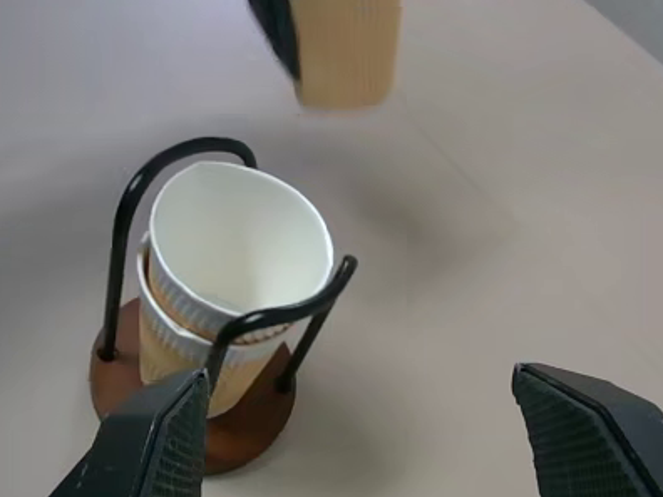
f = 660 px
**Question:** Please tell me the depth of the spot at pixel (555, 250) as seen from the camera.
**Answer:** ~501 mm

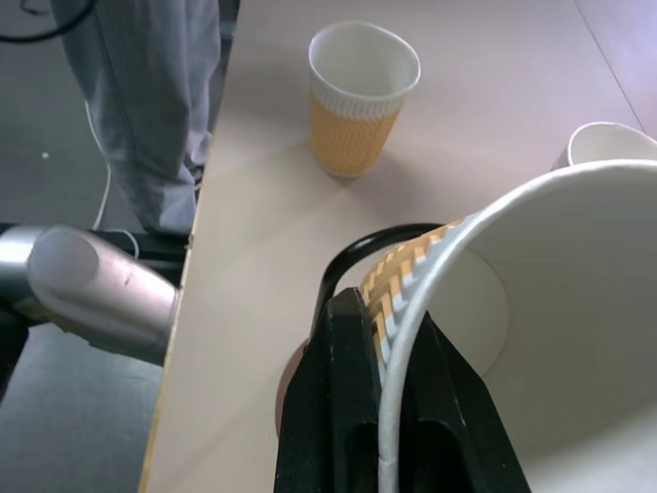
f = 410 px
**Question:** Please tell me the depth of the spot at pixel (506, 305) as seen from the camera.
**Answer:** ~136 mm

